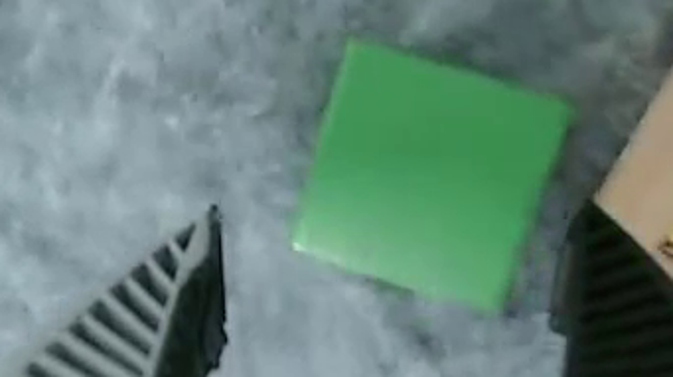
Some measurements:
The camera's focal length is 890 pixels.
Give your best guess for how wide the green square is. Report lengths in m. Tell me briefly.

Looks like 0.035m.

